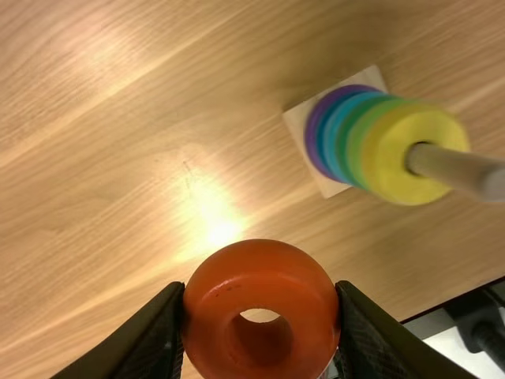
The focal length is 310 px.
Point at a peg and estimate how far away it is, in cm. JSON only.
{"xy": [454, 167], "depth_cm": 11.3}
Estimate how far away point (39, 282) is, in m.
0.318
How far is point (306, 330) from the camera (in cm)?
7.9
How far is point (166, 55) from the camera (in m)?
0.260
